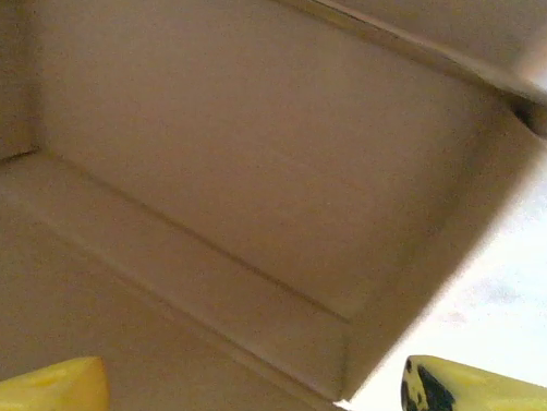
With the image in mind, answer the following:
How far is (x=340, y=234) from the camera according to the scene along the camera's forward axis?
0.824ft

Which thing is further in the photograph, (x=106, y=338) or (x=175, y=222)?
(x=175, y=222)

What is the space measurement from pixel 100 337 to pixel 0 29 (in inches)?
7.77

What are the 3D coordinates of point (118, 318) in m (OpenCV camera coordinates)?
(-0.083, 0.060, 0.221)

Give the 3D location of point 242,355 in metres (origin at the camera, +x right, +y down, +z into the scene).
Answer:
(-0.017, 0.082, 0.229)

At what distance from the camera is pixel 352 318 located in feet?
0.875

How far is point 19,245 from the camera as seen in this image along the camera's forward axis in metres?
0.239

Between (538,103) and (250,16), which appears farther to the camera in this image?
(250,16)

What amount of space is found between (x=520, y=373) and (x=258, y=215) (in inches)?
6.91

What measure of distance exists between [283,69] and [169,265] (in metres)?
0.134

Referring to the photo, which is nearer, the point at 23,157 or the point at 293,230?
the point at 293,230

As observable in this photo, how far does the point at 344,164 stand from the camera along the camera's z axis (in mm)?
232

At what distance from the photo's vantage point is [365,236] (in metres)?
0.246

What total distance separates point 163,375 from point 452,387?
16.2cm

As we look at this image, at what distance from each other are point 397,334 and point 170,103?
0.176 m

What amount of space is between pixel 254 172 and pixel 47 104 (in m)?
0.157

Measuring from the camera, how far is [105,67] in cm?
25.9

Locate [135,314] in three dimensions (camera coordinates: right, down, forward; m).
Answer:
(-0.075, 0.059, 0.227)

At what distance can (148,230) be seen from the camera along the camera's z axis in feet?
0.916

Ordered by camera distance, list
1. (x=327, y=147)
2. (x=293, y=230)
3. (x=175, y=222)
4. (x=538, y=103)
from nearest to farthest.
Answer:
(x=538, y=103) → (x=327, y=147) → (x=293, y=230) → (x=175, y=222)

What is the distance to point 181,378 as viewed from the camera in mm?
206

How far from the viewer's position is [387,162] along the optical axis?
0.225 m

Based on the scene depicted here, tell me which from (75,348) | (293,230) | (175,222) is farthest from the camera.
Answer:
(175,222)
